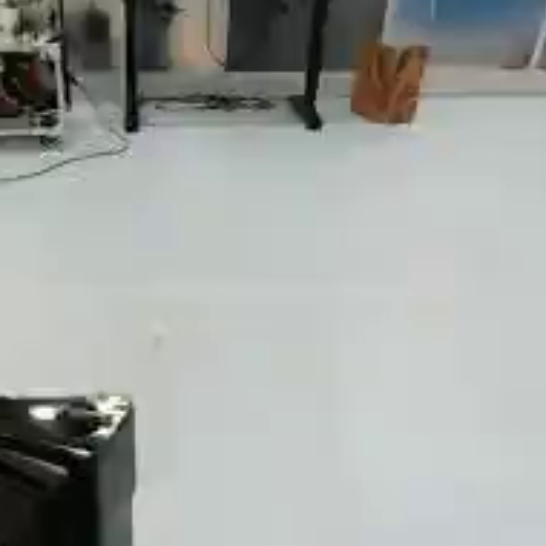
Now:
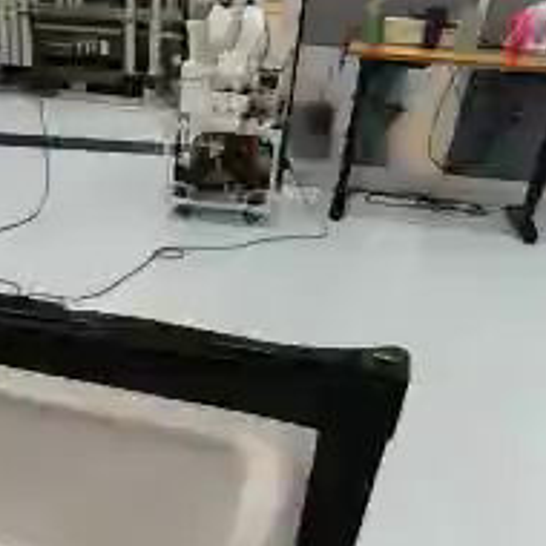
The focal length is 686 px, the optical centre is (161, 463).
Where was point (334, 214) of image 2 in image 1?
[130, 126]
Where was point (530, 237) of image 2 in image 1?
[314, 124]
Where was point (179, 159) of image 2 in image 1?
out of view
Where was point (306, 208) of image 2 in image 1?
[100, 123]
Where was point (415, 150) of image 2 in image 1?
[195, 50]
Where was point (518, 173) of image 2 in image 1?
[294, 62]
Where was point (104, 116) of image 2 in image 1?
out of view
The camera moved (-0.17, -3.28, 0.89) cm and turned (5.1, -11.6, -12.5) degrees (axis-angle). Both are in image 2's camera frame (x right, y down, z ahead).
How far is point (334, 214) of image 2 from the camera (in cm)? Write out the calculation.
In image 1: (130, 126)
Lens distortion: small
Corrected for the turn = (130, 126) rotated by (-5.1, 11.6, 12.5) degrees = (334, 208)
Disparity in y = 208 - 214 = -6 px, too small to triangulate
Depth ≈ 339.1 cm
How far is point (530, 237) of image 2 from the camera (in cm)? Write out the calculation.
In image 1: (314, 124)
Lens distortion: small
Corrected for the turn = (314, 124) rotated by (-5.1, 11.6, 12.5) degrees = (527, 231)
Disparity in y = 231 - 237 = -6 px, too small to triangulate
Depth ≈ 326.4 cm
